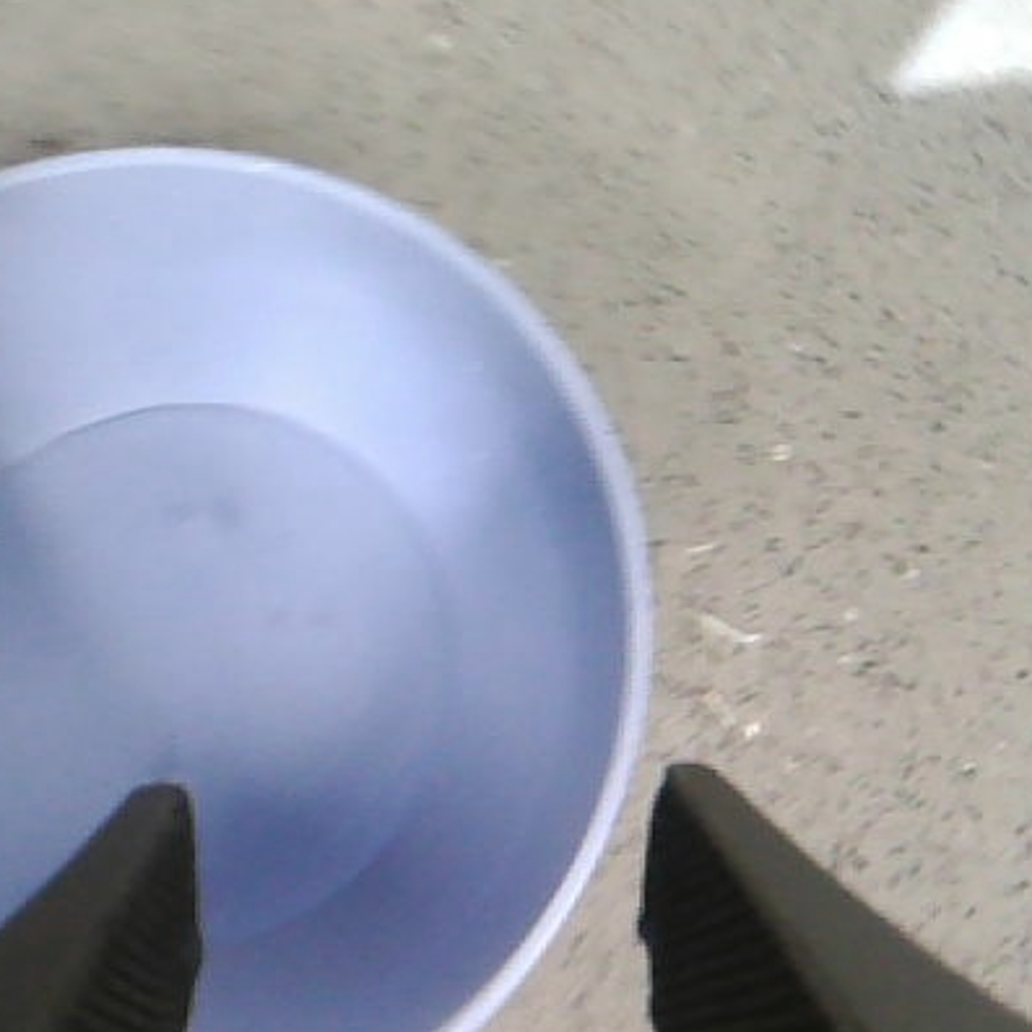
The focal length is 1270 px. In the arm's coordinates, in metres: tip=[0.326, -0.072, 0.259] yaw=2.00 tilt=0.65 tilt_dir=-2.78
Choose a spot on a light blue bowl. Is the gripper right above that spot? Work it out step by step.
Light blue bowl: at (141, 464)
Where the gripper would land: (404, 885)
Error right in the picture ~ -0.051 m
Error up in the picture ~ 0.084 m
Picture right, in the arm's axes = (cos(yaw), sin(yaw)) = (cos(2.00), sin(2.00)) = (-0.416, 0.909)
Picture up, in the arm's axes = (-sin(yaw), cos(yaw)) = (-0.909, -0.416)
Move = error right * picture right + error up * picture up = -0.051 * (-0.416, 0.909) + 0.084 * (-0.909, -0.416) = (-0.055, -0.081) m
Goal = tip + move = (0.326, -0.072) + (-0.055, -0.081) = (0.271, -0.153) m
Distance to move = sqrt((-0.055)**2 + (-0.081)**2) = 0.098 m
Lined up (within 0.02 m)? 0.098 >= 0.02, so no
